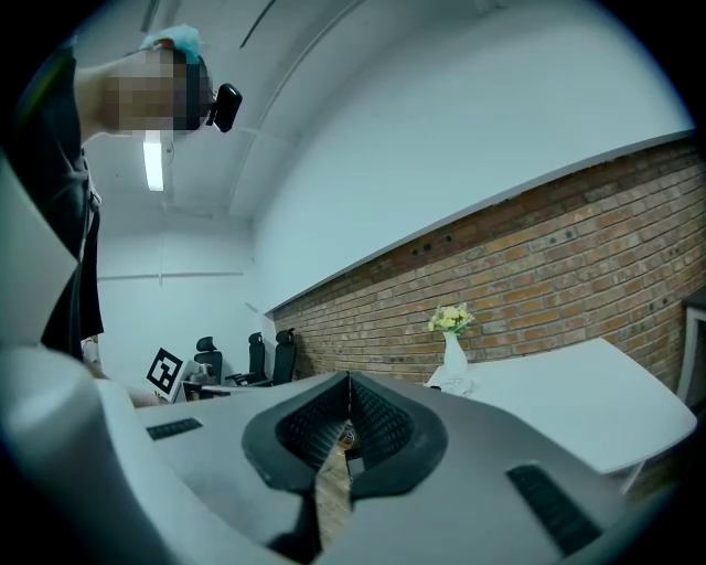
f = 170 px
distance from camera to the spot at pixel (311,416) ... 0.07 meters
the spot at pixel (357,139) depth ... 0.90 meters
nearest pick (the spot at pixel (441,317), the spot at pixel (200,297)) ... the spot at pixel (441,317)
estimated 3D distance, the spot at pixel (340,144) to the spot at pixel (200,297) ... 2.34 meters
